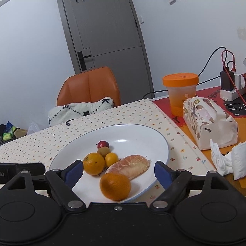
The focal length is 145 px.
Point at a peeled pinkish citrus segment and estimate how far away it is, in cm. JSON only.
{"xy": [129, 167], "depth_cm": 21.6}
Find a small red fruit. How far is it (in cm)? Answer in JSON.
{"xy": [103, 144], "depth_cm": 28.6}
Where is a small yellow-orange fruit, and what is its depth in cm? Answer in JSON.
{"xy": [111, 159], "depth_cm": 23.9}
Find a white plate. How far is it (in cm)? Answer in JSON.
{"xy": [160, 143], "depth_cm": 23.1}
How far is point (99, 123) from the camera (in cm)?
45.3
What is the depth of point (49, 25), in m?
1.26
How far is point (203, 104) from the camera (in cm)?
24.0
